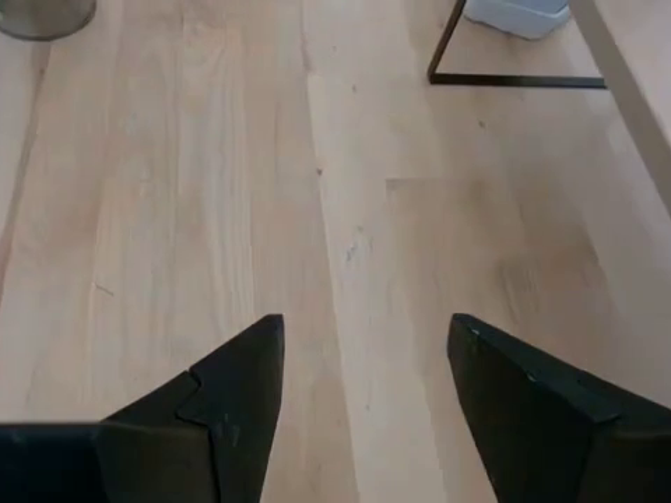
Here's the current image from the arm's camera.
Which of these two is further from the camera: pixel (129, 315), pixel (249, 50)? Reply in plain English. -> Pixel (249, 50) lies farther out.
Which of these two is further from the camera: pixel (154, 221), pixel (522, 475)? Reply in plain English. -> Pixel (154, 221) lies farther out.
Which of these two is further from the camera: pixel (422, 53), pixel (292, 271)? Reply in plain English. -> Pixel (422, 53) lies farther out.
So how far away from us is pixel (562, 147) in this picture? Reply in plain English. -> Somewhere near 14.2 inches.
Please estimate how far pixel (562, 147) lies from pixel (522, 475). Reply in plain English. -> It comes to 13.5 inches.
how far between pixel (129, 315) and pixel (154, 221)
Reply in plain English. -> Roughly 2.4 inches.
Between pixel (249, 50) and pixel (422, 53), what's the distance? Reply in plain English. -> Around 5.7 inches, point to point.
